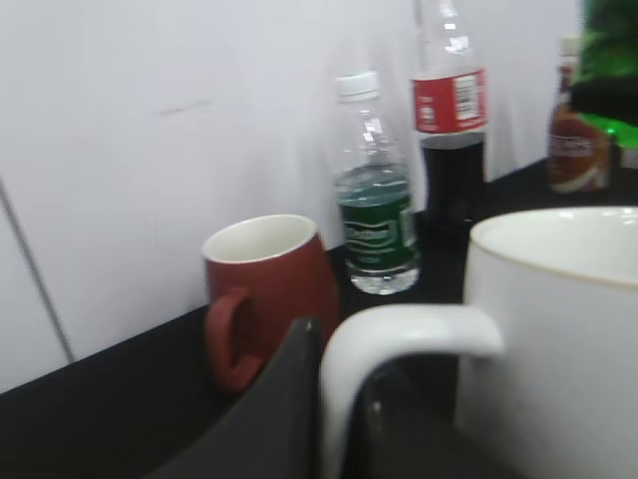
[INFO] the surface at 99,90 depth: 36.0 cm
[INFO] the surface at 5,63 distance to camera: 32.8 cm
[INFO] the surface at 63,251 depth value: 38.0 cm
